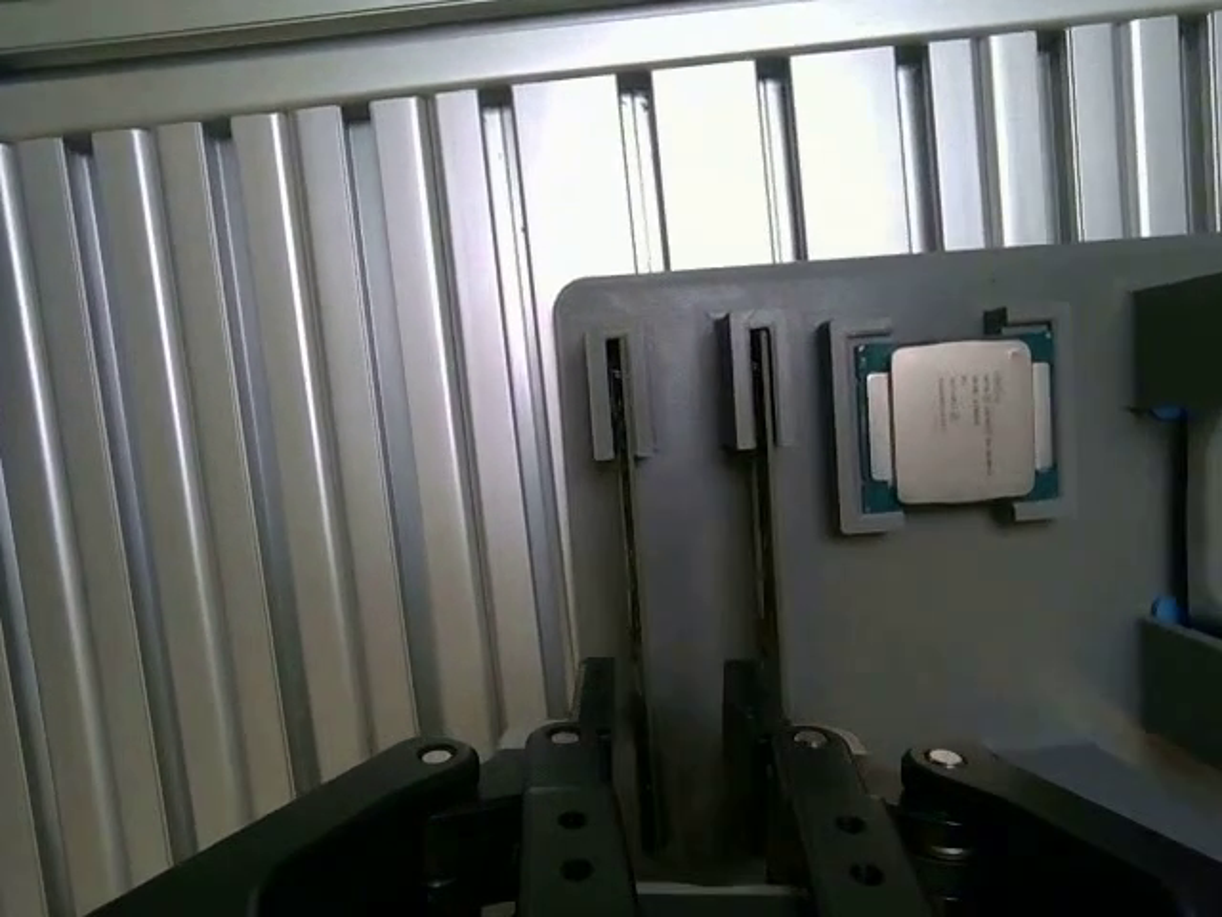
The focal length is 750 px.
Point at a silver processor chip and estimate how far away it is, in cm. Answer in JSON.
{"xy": [961, 392], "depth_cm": 19.6}
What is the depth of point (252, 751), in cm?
22.7
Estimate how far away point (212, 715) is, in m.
0.23
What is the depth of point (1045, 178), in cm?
21.6
